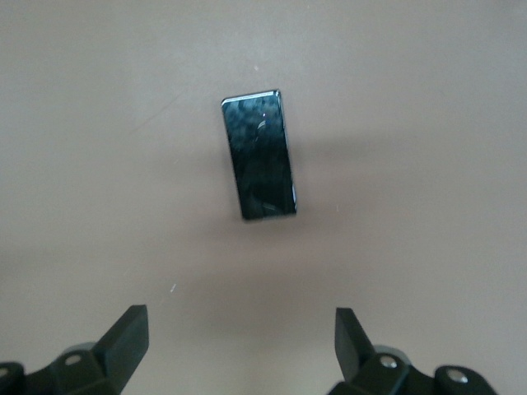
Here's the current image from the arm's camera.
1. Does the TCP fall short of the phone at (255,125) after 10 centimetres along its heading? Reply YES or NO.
YES.
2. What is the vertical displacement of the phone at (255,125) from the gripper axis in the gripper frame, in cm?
Up 12.1 centimetres.
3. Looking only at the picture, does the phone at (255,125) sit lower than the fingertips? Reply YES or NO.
NO.
